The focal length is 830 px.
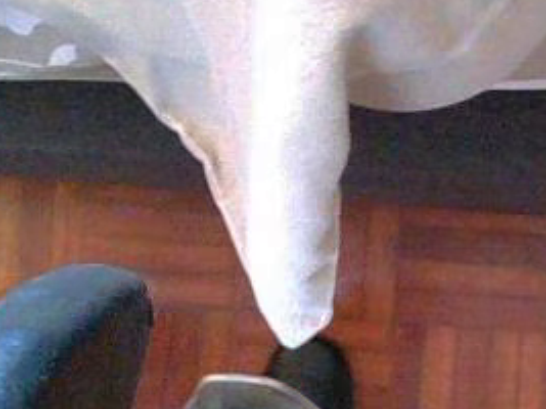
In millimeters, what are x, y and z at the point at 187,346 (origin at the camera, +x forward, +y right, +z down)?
(675, -68, 116)

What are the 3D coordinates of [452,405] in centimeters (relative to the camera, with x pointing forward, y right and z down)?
(64.1, 14.5, 16.3)

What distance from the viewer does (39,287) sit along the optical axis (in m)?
0.088

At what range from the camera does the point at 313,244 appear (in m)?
0.187

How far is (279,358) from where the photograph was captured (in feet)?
2.107

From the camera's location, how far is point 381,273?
652 millimetres

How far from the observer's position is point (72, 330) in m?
0.080

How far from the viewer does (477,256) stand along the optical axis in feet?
2.101

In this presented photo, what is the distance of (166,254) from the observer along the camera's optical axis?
67.6 centimetres

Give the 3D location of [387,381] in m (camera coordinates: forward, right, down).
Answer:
(0.649, 0.092, 0.143)

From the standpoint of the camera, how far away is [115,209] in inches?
26.81

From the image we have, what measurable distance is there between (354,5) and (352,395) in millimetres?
545

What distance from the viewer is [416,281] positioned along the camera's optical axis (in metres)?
0.647
